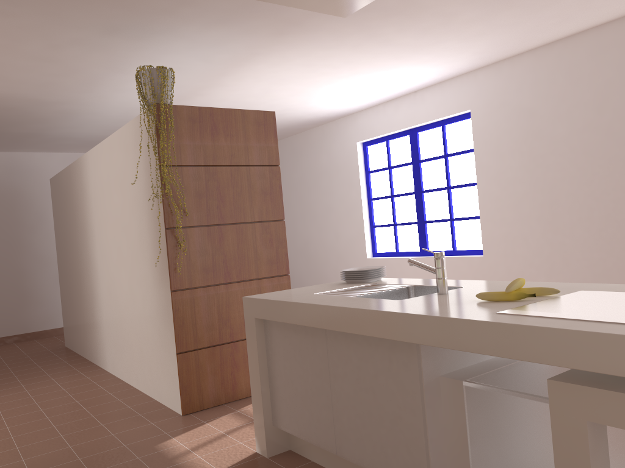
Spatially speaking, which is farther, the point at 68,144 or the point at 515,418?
the point at 68,144

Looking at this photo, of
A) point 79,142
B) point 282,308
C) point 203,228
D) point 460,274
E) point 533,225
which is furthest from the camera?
point 79,142

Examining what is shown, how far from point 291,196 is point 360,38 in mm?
4075

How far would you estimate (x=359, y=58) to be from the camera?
14.8 ft

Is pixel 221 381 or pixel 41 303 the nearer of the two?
pixel 221 381

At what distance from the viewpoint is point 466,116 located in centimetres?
542

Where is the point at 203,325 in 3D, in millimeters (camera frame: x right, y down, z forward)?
(-715, 603, 3553)

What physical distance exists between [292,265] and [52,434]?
497 centimetres

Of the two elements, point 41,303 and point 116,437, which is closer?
point 116,437

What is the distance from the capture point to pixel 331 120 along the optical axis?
6.98 meters

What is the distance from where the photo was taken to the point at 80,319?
564cm

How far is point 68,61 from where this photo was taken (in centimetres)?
396

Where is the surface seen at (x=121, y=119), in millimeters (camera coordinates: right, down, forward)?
(-2075, -1245, 5889)

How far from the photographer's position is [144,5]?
314 cm

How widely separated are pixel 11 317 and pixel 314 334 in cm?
616

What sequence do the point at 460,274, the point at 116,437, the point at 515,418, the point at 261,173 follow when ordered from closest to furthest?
the point at 515,418, the point at 116,437, the point at 261,173, the point at 460,274

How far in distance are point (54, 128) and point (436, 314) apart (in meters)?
5.58

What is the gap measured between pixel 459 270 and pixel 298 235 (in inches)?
115

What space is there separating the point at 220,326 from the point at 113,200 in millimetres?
1512

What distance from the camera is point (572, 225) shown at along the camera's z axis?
451cm

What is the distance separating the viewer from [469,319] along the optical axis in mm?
1601

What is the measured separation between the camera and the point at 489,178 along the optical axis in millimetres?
5139

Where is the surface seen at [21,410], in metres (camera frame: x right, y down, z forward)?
(-2.10, 1.27, 3.90)
